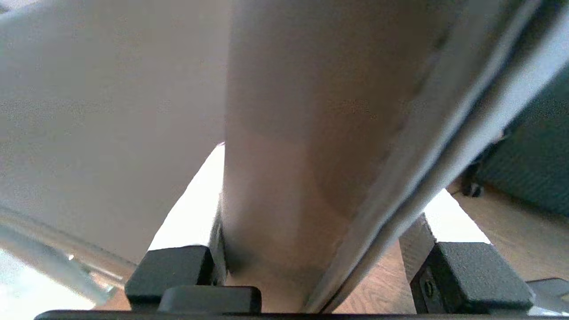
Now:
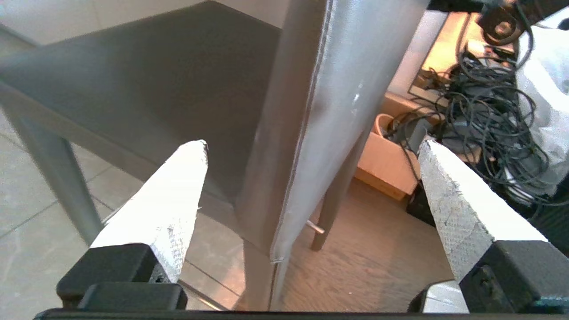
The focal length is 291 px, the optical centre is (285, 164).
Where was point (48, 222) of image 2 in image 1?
out of view
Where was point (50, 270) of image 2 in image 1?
out of view
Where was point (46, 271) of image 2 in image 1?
out of view
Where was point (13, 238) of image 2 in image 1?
out of view
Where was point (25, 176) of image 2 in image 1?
out of view
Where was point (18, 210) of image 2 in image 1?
out of view
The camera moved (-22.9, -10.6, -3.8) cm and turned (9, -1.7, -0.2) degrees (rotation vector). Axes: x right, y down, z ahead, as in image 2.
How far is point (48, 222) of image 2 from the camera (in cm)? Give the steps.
In image 1: out of view, so can't triangulate
Estimated depth ≈ 79.1 cm
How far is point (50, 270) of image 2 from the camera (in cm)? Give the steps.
In image 1: out of view, so can't triangulate
Estimated depth ≈ 70.5 cm
